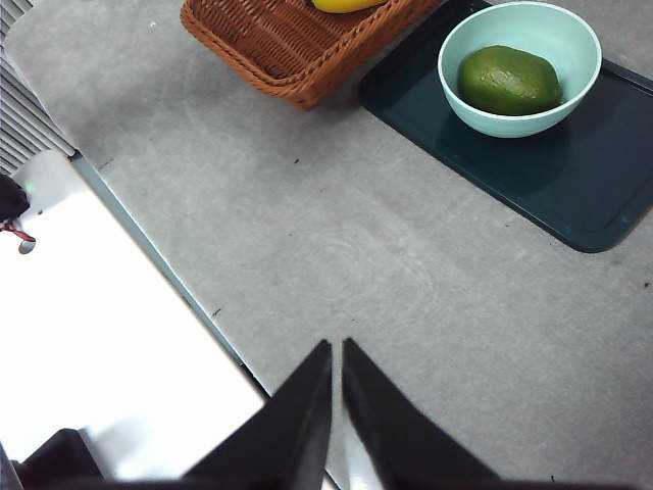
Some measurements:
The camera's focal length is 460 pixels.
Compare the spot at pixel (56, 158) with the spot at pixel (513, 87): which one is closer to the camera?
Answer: the spot at pixel (513, 87)
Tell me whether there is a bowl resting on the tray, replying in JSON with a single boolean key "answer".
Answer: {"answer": true}
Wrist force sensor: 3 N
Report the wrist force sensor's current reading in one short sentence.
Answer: The wrist force sensor reads 3 N.
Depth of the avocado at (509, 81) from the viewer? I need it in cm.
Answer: 36 cm
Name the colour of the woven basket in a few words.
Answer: Orange-brown
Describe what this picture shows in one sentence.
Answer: A gripper reaches over a grey surface holding a dark tray with a bowl containing a green fruit, next to a woven basket with something yellow in it.
